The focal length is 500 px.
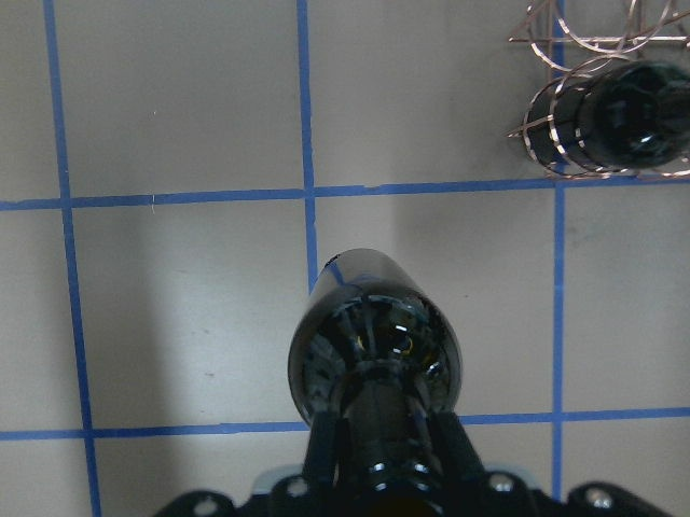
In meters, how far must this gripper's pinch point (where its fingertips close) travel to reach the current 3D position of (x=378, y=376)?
0.021

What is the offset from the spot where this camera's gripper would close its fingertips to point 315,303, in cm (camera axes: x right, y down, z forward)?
(-2.6, -4.0, 4.9)

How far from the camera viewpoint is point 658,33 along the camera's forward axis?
1.536 ft

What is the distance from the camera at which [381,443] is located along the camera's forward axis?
0.127m

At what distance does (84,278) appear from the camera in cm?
49.7

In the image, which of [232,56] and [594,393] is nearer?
[232,56]

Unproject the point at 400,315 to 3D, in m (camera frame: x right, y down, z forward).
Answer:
(0.019, 0.023, 0.189)

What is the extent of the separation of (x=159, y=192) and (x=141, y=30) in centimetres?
15.3

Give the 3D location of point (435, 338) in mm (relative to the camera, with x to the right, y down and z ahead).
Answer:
(32, 32, 192)

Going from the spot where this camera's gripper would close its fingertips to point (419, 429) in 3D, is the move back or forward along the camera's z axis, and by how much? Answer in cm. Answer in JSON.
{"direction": "back", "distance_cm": 2.2}

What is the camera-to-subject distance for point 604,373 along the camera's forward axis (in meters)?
0.503

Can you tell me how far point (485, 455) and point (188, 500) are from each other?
468 mm

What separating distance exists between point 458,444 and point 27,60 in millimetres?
537

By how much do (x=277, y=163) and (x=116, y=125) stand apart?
15.9 centimetres

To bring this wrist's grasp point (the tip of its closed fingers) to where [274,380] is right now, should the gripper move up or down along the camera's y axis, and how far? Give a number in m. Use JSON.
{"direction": "down", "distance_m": 0.068}

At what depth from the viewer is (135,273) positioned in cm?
49.6

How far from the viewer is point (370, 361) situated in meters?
0.178

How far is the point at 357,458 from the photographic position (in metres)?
0.124

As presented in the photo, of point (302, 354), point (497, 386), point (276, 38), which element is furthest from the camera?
point (497, 386)

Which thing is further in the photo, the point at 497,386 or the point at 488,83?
the point at 497,386

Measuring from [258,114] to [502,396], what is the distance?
372 millimetres

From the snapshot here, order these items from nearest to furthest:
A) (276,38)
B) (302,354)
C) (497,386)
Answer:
(302,354)
(276,38)
(497,386)

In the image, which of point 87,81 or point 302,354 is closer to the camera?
point 302,354

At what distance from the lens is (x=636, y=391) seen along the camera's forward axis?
505mm

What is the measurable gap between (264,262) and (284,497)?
0.393m

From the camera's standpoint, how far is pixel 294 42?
471 millimetres

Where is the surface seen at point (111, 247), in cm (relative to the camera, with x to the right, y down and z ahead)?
(-23.8, -0.8, 49.3)
